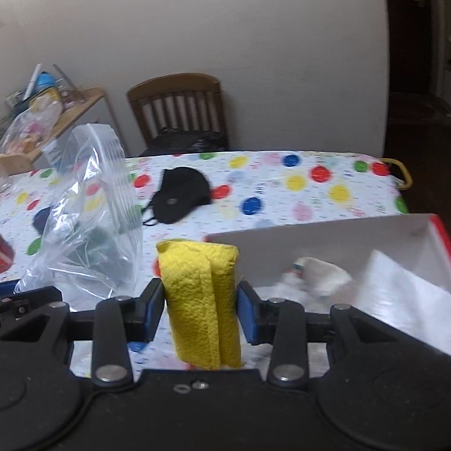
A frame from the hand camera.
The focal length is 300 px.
<question>How far should the jaws open to grab the black face mask in meters?</question>
<answer>0.119</answer>
<question>Of the folded yellow textured cloth and the polka-dot tablecloth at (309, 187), which sits deeper in the scene?</question>
<answer>polka-dot tablecloth</answer>
<question>Please tell me the depth of the black face mask as seen from the camera. Report lengths in meters.</question>
<answer>0.546</answer>
